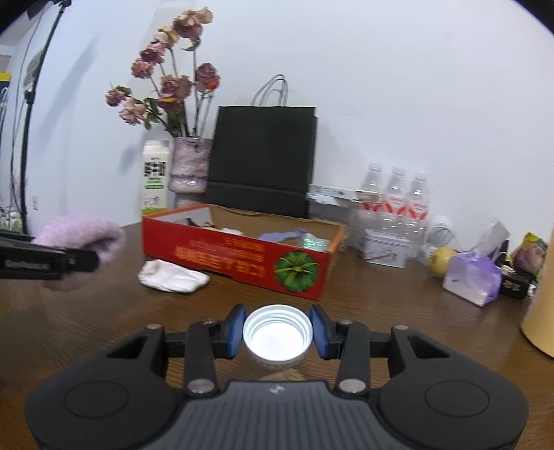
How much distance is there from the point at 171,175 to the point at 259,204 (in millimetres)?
255

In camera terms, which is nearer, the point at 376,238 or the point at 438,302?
the point at 438,302

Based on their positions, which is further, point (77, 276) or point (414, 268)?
point (414, 268)

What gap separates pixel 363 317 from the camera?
312 millimetres

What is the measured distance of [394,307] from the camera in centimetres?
34.2

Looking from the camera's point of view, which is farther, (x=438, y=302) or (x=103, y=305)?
(x=438, y=302)

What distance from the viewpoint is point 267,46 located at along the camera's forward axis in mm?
583

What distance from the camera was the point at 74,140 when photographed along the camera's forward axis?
838mm

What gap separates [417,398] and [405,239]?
54.0 centimetres

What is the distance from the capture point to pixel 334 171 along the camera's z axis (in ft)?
2.104

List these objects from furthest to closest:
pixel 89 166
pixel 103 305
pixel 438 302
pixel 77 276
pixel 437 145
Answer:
1. pixel 89 166
2. pixel 437 145
3. pixel 438 302
4. pixel 103 305
5. pixel 77 276

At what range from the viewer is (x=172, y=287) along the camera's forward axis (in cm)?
31.7

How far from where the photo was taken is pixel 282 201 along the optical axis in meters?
0.576

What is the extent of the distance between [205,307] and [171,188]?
1.469 feet

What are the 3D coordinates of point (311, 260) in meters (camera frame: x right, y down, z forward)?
(0.043, 0.013, 0.328)

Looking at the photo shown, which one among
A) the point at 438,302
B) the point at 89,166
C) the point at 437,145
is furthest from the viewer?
the point at 89,166

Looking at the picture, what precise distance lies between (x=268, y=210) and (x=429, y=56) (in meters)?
0.653

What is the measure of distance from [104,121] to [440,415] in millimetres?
1191

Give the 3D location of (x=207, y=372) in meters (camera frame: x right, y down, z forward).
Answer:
(-0.019, 0.033, 0.062)

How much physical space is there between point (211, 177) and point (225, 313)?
0.422m

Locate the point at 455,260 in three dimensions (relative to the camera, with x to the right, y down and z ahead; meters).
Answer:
(0.333, 0.020, 0.403)

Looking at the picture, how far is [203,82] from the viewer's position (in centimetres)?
47.8

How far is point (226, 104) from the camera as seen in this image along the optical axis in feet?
2.162
